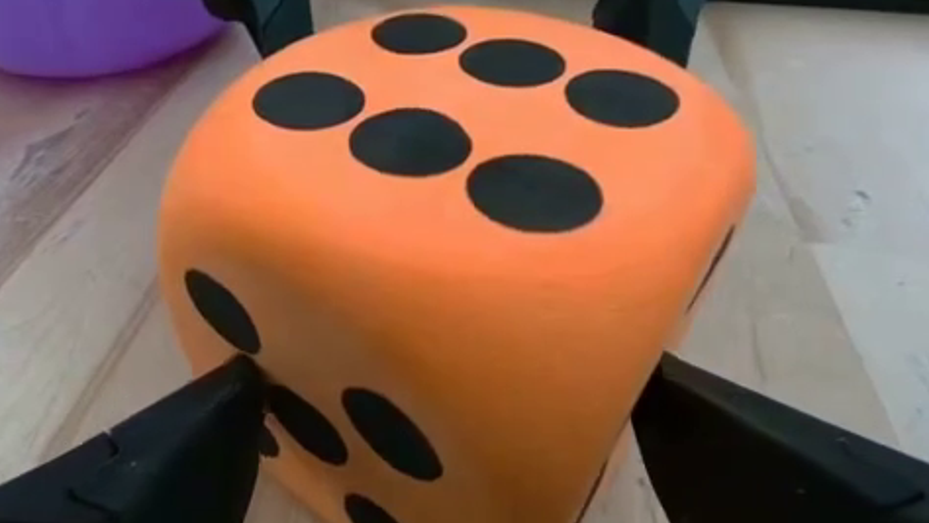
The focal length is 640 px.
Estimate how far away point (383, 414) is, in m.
0.081
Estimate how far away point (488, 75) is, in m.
0.092
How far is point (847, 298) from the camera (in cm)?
17.9
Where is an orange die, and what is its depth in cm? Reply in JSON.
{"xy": [461, 185], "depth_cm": 7.5}
